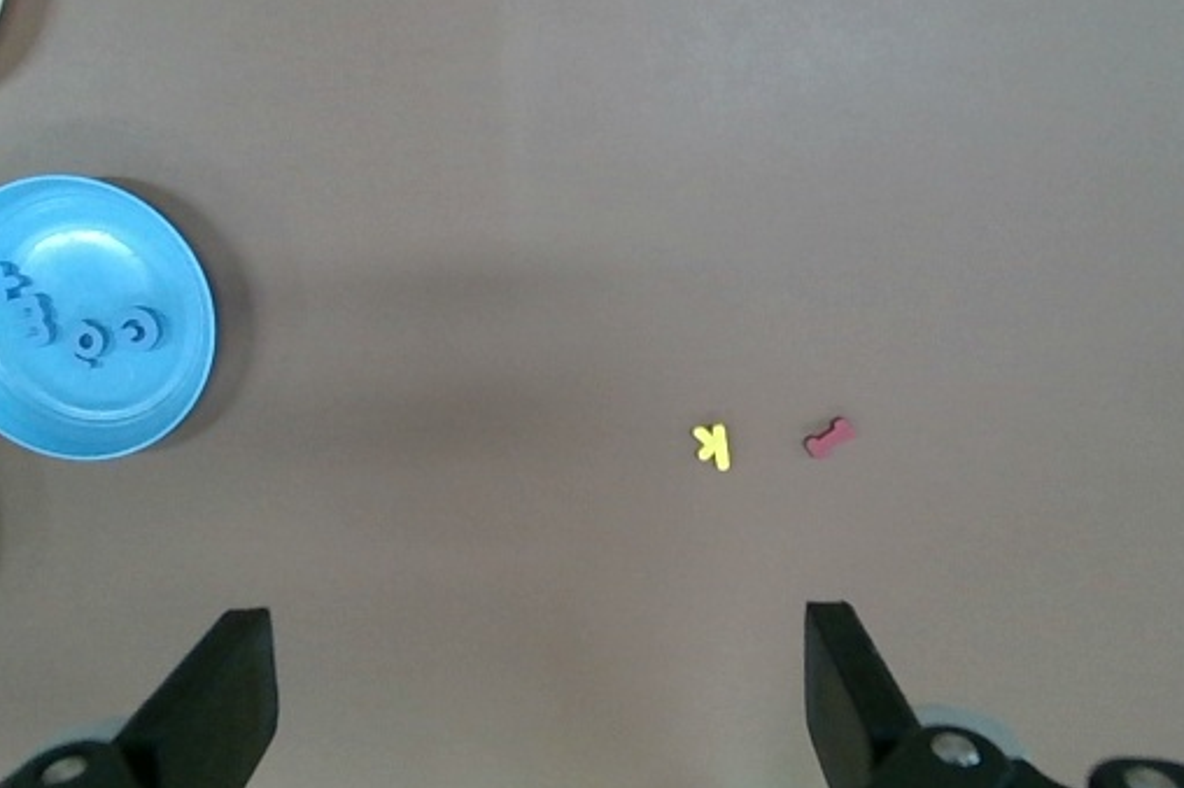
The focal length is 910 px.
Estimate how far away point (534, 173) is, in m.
0.61
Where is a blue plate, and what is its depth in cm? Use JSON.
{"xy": [68, 299], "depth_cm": 62.6}
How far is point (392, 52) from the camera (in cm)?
60.1
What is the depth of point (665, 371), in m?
0.64
